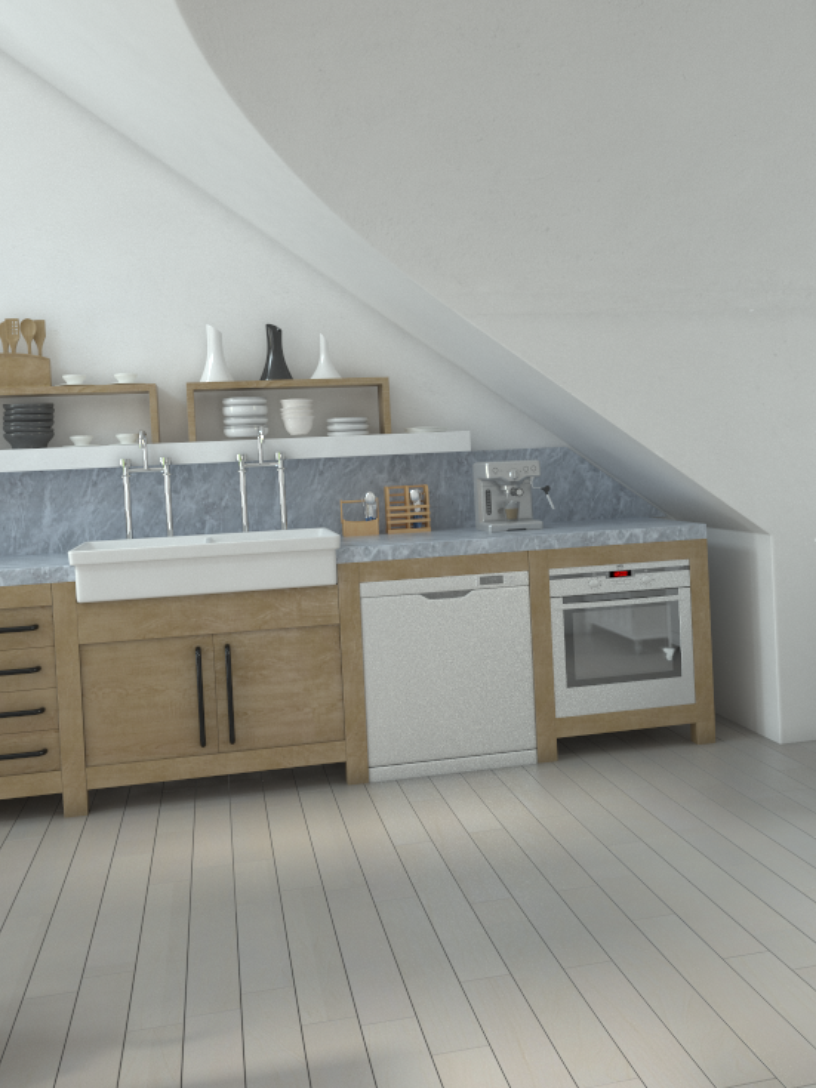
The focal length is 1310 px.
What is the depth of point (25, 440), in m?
5.688
